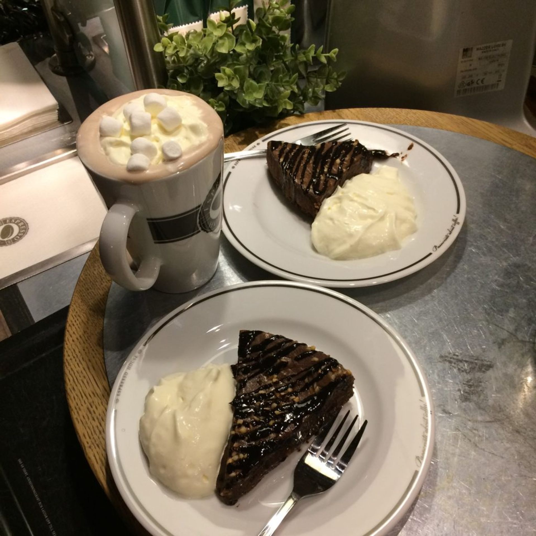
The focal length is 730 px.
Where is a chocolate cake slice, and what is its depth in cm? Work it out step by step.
Position in the image: (277, 406)
Edge pixels: (222, 501), (311, 347)
Size in the image = sqrt((311 - 222)^2 + (501 - 347)^2) = 178 px
Actual size ≈ 11.3 cm
Distance = focal length * actual size / size in the image = 730 * 11.3 / 178 = 46.3 cm
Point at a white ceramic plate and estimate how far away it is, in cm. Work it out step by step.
Position in the image: (291, 230)
Edge pixels: (223, 225), (463, 202)
Size in the image = sqrt((463 - 223)^2 + (225 - 202)^2) = 241 px
Actual size ≈ 19.3 cm
Distance = focal length * actual size / size in the image = 730 * 19.3 / 241 = 58.5 cm
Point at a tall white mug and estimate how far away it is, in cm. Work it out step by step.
Position in the image: (157, 192)
Edge pixels: (147, 91), (168, 290)
Size in the image = sqrt((168 - 147)^2 + (290 - 91)^2) = 200 px
Actual size ≈ 13.0 cm
Distance = focal length * actual size / size in the image = 730 * 13.0 / 200 = 47.5 cm
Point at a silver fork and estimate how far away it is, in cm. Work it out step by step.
Position in the image: (307, 140)
Edge pixels: (223, 159), (349, 130)
Size in the image = sqrt((349 - 223)^2 + (159 - 130)^2) = 129 px
Actual size ≈ 11.6 cm
Distance = focal length * actual size / size in the image = 730 * 11.6 / 129 = 65.6 cm
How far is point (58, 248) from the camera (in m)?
0.697
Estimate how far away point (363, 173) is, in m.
0.628
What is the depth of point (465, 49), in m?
0.706
